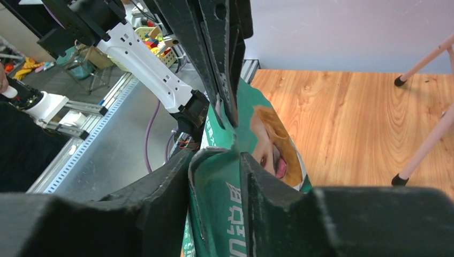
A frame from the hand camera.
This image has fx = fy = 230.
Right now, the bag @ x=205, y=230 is 4.5 centimetres from the gripper tips.
